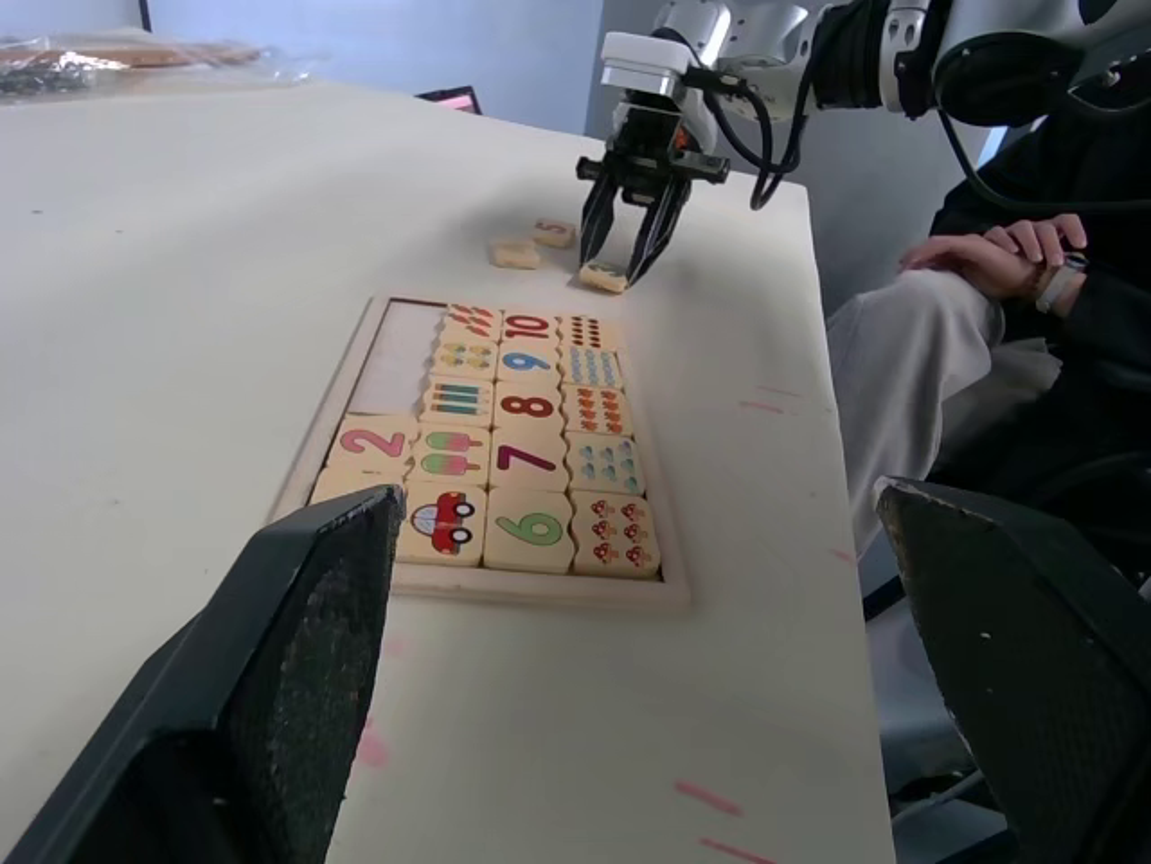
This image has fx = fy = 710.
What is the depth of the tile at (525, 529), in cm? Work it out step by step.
Real span ≈ 2.5 cm
Edge pixels: (487, 526), (566, 534)
Span in the image = sqrt((566 - 487)^2 + (534 - 526)^2) = 79 px
Distance = focal length * real span / span in the image = 710 * 2.5 / 79 = 22.5 cm
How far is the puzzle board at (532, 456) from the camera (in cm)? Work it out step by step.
Real span ≈ 12.9 cm
Edge pixels: (307, 439), (658, 466)
Span in the image = sqrt((658 - 307)^2 + (466 - 439)^2) = 352 px
Distance = focal length * real span / span in the image = 710 * 12.9 / 352 = 26.0 cm
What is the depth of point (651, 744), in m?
0.175
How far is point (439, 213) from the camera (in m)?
0.469
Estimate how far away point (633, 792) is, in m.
0.163
